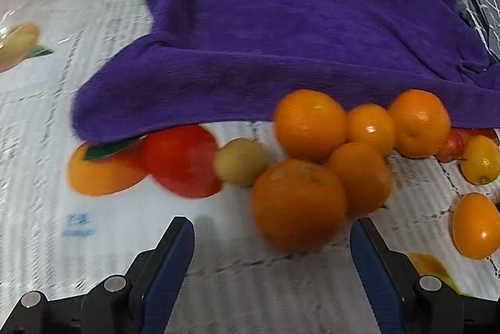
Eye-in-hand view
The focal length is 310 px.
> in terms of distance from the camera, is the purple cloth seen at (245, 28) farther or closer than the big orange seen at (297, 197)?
Farther
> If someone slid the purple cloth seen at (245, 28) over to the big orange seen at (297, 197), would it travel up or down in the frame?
Down
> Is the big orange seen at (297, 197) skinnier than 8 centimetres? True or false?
True
